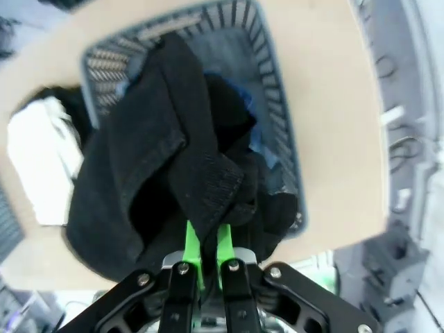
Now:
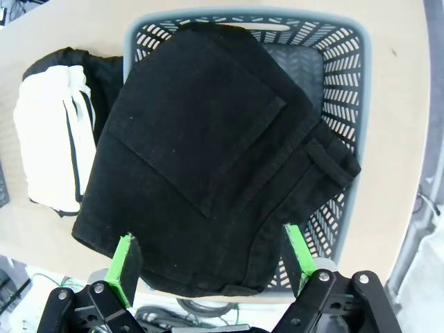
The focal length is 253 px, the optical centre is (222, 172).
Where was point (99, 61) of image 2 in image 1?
[70, 91]
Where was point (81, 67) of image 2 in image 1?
[57, 100]
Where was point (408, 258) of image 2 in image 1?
[422, 202]
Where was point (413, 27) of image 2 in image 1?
out of view
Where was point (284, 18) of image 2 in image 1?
[189, 13]
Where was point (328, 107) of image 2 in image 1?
[261, 70]
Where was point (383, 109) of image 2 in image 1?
[317, 57]
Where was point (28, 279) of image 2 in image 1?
[63, 313]
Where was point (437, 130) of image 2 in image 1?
[412, 71]
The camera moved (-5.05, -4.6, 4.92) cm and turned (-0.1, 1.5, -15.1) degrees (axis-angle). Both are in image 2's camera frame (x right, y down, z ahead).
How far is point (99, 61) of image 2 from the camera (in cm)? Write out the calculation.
Match in image 1: (70, 91)
Lens distortion: too large to triangulate
Depth by eye: about 30.2 cm
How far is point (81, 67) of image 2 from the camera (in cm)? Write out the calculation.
Match in image 1: (57, 100)
Lens distortion: too large to triangulate
Depth by eye: about 28.6 cm
